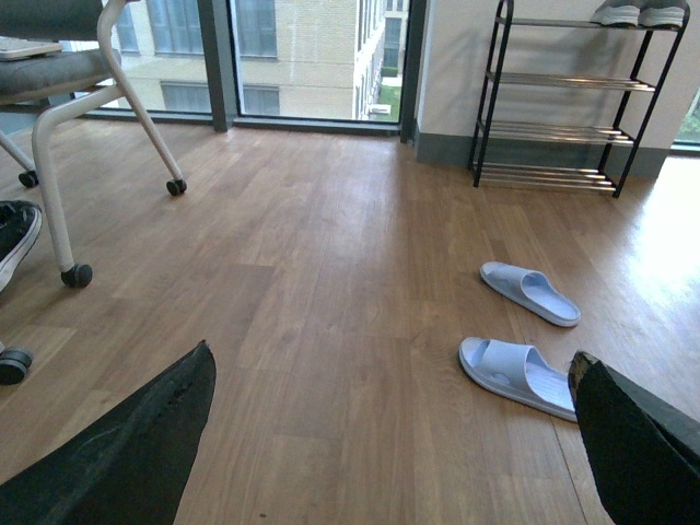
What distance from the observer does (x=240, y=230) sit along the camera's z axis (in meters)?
1.17

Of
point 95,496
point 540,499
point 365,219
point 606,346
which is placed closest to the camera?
point 95,496

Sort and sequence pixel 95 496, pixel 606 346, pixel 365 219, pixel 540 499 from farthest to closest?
pixel 365 219, pixel 606 346, pixel 540 499, pixel 95 496

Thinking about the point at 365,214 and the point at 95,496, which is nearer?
the point at 95,496

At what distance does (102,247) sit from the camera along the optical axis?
1.08 metres

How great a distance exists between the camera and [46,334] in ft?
2.67

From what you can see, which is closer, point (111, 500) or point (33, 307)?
point (111, 500)

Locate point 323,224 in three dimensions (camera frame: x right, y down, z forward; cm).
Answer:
(-7.3, -12.2, 120.8)

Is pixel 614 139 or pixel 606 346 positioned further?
pixel 614 139

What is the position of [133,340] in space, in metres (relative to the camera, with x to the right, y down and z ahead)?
(-0.399, 0.133, 0.803)

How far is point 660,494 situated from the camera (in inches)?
2.90

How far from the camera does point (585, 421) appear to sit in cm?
9.2

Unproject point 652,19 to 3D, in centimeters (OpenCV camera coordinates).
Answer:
(86.2, -71.1, 123.3)

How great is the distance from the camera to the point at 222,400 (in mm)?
690

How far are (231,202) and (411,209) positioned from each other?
0.55 m

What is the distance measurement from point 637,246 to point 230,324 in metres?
1.05

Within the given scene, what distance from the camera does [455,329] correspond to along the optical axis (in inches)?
33.44

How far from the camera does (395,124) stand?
191.6cm

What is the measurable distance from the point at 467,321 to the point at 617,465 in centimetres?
81.4

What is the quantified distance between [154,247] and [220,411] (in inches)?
22.48

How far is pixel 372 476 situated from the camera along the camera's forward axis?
1.951 ft

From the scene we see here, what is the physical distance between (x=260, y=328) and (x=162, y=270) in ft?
1.07

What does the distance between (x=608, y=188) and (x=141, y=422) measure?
67.68 inches
